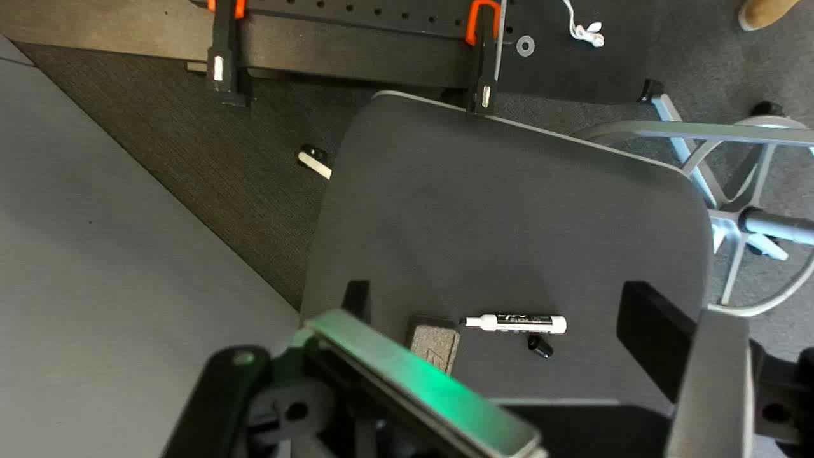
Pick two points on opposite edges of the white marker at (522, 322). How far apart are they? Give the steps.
Real span ≈ 12.0 cm
Edges: (461, 320), (566, 324)
Span in pixels = √((566 - 461)² + (324 - 320)²) = 105 px
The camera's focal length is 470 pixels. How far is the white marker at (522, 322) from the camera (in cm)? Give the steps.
Distance = focal length · real span / span in pixels = 470 · 12.0 / 105 = 53.7 cm
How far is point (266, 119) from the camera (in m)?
1.14
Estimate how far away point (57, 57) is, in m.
1.04
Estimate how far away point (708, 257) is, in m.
0.54
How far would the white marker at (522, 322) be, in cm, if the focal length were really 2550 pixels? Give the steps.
Distance = focal length · real span / span in pixels = 2550 · 12.0 / 105 = 291.4 cm
